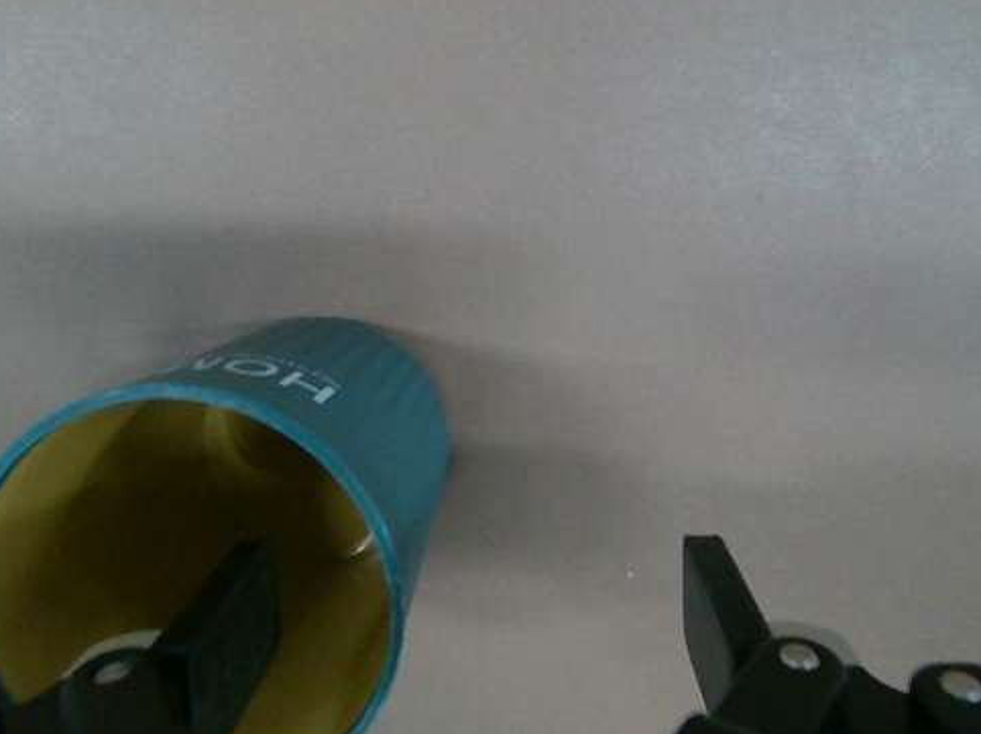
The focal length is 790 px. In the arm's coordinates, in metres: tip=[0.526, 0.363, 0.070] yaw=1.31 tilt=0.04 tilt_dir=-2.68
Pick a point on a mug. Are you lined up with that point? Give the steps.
Mug: pixel (298, 434)
Going straight down, the gripper lands at: (499, 453)
Error right in the picture ≈ -0.030 m
Error up in the picture ≈ 0.034 m
Picture right, in the arm's axes = (cos(yaw), sin(yaw)) = (cos(1.31), sin(1.31)) = (0.258, 0.966)
Picture up, in the arm's axes = (-sin(yaw), cos(yaw)) = (-0.966, 0.258)
Move = error right × picture right + error up × picture up = -0.030 × (0.258, 0.966) + 0.034 × (-0.966, 0.258) = (-0.041, -0.020) m
New position = tip + move = (0.526, 0.363) + (-0.041, -0.020) = (0.485, 0.343) m
Length of the move = √((-0.041)² + (-0.020)²) = 0.046 m
Lined up (within 0.02 m)? 0.046 ≥ 0.02, so no
